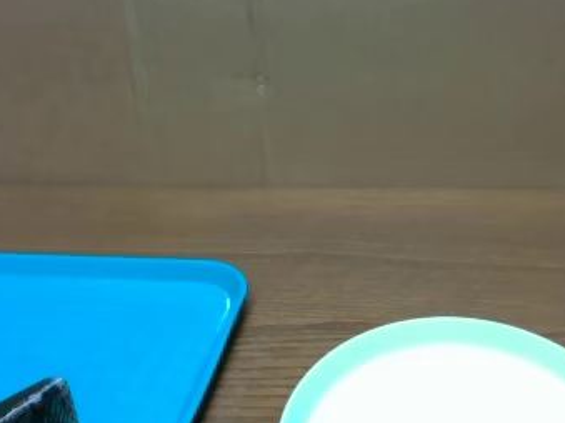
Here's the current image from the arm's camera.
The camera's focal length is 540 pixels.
<question>How far into the scene is the spot at pixel x=209, y=92, counting from the camera? Measure in centimeters.</question>
<answer>62.8</answer>
<question>How far into the scene is the spot at pixel x=184, y=14, counting from the camera? Measure in centimeters.</question>
<answer>59.7</answer>
<question>How far into the scene is the spot at pixel x=262, y=42, counting from the camera? Measure in centimeters.</question>
<answer>59.0</answer>
<question>How far into the scene is the spot at pixel x=329, y=169, counting from the camera? Measure in centimeters.</question>
<answer>63.6</answer>
<question>How far into the scene is the spot at pixel x=265, y=378, counting from the camera? Measure in centimeters.</question>
<answer>36.3</answer>
